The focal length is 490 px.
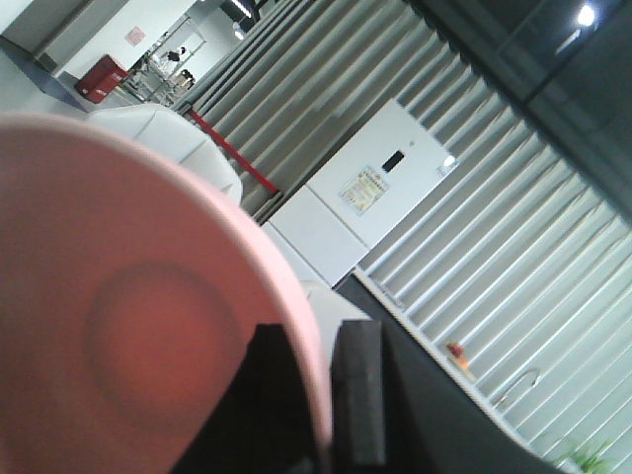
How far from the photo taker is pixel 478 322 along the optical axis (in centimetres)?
368.4

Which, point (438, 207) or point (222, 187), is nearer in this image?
point (222, 187)

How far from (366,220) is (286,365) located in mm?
2914

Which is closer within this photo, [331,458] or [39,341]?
[331,458]

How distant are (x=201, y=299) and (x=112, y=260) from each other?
3.0 cm

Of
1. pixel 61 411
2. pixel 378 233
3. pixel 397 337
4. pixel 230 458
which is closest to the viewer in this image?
pixel 230 458

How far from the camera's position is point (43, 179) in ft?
0.42

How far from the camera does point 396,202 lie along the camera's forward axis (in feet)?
9.79

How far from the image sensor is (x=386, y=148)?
300.5cm

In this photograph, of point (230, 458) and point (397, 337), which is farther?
point (397, 337)

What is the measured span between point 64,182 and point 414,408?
10.4 cm

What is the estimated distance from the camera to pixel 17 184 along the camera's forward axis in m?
0.13

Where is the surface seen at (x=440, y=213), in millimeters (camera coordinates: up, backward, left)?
(92, -3762, -985)

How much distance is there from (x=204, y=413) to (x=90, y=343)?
0.139ft

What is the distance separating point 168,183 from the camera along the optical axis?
0.404ft

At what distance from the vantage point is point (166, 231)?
13.9 cm

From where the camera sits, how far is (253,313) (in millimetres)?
138

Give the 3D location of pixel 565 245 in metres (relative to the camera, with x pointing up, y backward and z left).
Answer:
(-0.147, -3.658, -1.880)

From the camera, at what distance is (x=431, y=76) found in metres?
3.80

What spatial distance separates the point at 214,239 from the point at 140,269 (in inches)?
1.22

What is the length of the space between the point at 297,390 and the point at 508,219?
3.91 metres

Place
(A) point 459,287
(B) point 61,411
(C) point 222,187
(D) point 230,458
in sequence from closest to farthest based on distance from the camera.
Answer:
1. (D) point 230,458
2. (B) point 61,411
3. (C) point 222,187
4. (A) point 459,287

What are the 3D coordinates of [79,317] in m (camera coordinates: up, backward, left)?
(-0.028, -0.152, 0.073)
